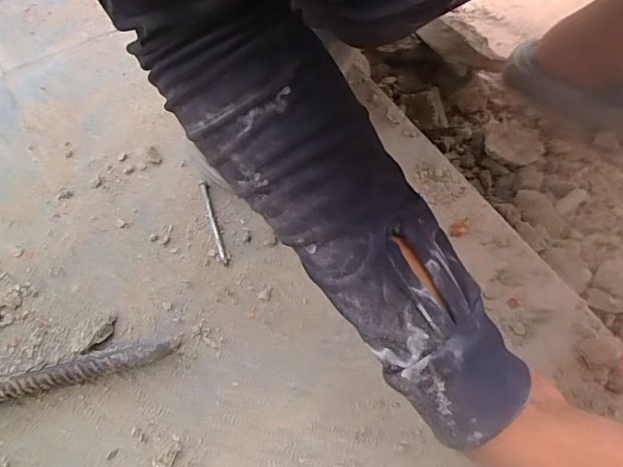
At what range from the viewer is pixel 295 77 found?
21.6 centimetres

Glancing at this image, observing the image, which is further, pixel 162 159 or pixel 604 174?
pixel 604 174

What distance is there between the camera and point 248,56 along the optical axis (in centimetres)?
20.9

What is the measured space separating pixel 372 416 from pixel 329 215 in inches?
6.34

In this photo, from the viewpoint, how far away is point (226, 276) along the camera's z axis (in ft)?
1.126

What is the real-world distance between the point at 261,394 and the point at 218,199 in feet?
0.492

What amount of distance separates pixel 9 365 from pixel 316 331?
0.679 feet

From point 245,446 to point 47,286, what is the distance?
0.587 feet

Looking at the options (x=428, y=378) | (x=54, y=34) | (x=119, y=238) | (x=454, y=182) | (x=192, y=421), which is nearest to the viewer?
(x=428, y=378)

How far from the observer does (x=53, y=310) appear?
1.044 feet

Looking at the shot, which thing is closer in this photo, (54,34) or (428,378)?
(428,378)

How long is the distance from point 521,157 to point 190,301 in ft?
1.007

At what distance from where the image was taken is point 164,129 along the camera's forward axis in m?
0.392

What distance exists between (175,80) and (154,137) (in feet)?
0.633

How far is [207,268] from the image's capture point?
34.4cm

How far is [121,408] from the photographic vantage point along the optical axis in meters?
0.297

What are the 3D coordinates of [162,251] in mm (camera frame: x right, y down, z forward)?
(-114, 13, 348)

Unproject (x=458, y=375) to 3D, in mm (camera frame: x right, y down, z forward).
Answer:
(58, 57, 202)

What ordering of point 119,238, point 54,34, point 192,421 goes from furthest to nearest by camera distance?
point 54,34, point 119,238, point 192,421

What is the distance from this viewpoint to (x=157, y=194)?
1.211ft

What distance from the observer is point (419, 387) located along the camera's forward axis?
204 millimetres

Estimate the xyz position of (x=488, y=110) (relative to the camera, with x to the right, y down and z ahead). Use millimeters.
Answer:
(177, -126, 499)

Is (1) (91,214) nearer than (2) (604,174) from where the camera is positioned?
Yes
